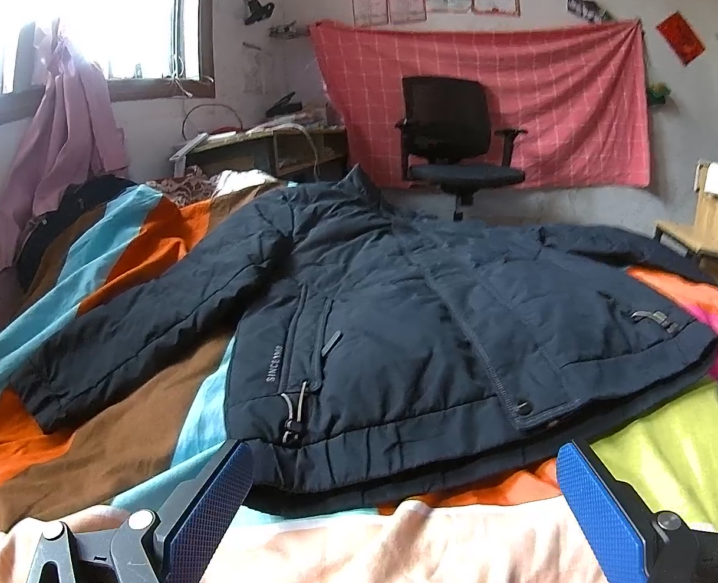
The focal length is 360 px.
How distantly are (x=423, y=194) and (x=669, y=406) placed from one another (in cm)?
193.1

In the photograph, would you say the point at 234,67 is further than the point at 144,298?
Yes

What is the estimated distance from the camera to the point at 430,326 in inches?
11.07

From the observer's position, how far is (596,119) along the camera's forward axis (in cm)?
155.9

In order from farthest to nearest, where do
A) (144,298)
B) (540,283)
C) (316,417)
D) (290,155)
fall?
1. (290,155)
2. (144,298)
3. (540,283)
4. (316,417)

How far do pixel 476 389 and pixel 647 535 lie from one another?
0.190 meters

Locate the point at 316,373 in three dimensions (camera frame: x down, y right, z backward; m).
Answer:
(0.062, -0.033, -0.269)

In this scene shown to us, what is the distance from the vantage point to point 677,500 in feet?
0.431

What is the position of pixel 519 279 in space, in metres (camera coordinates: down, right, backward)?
(-0.015, 0.158, -0.332)

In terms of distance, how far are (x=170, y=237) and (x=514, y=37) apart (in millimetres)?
1954

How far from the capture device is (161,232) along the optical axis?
600 mm

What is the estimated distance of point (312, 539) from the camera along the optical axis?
0.183 meters

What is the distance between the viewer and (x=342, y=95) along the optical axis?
70.54 inches

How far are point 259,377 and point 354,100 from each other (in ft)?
6.195

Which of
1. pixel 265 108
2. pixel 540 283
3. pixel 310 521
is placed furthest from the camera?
pixel 265 108

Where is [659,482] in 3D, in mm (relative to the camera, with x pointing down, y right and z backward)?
(120, 196, -149)

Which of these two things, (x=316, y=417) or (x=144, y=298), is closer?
(x=316, y=417)

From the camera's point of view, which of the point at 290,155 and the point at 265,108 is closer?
the point at 290,155

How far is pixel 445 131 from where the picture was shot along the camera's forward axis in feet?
5.435

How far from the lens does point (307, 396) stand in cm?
25.3

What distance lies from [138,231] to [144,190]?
11.5 cm

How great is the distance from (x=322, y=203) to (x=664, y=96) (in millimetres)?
2258

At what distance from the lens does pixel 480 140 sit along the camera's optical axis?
1.675 m
